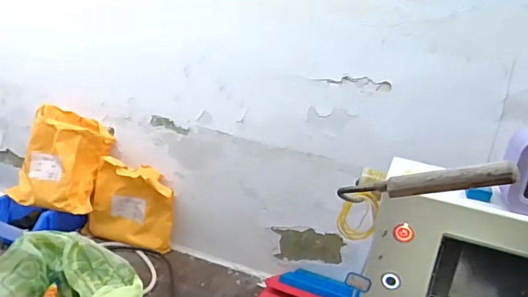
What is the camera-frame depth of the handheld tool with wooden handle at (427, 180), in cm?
35.8
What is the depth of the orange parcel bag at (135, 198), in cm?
89.0
